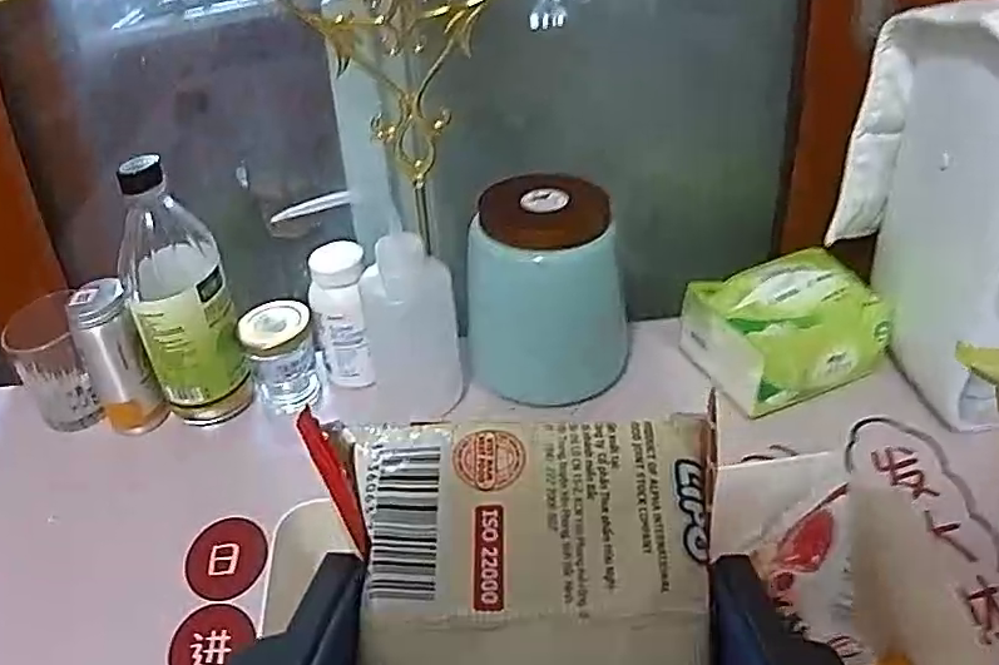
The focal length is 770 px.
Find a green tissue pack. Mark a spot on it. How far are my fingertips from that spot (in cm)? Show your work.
Where the fingertips would meet: at (523, 579), depth ≈ 13.1 cm
Green tissue pack: at (782, 327), depth ≈ 50.5 cm
Forward = object depth − fingertip depth = 50.5 − 13.1 = 37.4 cm
Right of the fingertips ≈ 17.6 cm
Down from the fingertips ≈ -7.0 cm
Total distance = √(forward² + right² + down²) = √(37.4² + 17.6² + (-7.0)²) = 41.9 cm
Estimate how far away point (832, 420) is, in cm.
52.2
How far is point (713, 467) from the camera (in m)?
0.122
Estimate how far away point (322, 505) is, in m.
0.368
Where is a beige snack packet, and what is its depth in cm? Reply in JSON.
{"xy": [532, 521], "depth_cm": 11.5}
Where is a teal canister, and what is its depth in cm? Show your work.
Pixel: (547, 308)
Opposite edges: (466, 299), (622, 281)
Size in the image = √((622 − 466)² + (299 − 281)²) = 157 px
True size ≈ 10.4 cm
Distance = focal length × true size / size in the image = 770 × 10.4 / 157 = 51.0 cm
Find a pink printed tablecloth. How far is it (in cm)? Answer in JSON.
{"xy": [30, 659], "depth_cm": 38.5}
